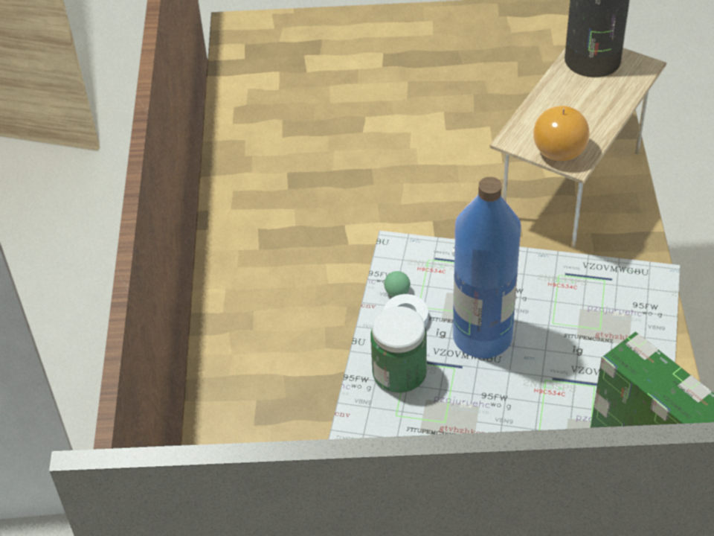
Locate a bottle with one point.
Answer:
(486, 272)

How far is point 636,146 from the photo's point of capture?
222.3 cm

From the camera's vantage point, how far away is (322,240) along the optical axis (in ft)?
7.007

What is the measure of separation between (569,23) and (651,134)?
1.588 metres

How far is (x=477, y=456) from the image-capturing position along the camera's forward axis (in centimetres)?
118.2

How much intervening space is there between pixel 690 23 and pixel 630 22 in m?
0.169

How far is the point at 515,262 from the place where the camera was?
6.046 feet

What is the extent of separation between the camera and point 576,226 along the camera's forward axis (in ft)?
6.788

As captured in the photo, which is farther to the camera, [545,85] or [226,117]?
[226,117]

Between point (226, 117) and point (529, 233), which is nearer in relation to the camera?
point (529, 233)

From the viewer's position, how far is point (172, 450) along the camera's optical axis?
1.190 metres

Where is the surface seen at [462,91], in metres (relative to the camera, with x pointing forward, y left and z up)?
(2.350, -0.181, 0.303)

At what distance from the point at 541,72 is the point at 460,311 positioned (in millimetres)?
635

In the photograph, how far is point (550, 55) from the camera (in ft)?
7.889

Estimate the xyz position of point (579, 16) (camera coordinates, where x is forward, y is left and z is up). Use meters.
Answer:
(2.027, -0.330, 0.373)

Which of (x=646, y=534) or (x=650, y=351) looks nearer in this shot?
(x=646, y=534)

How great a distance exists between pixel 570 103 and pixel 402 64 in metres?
0.435

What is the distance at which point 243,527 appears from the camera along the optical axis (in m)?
1.261
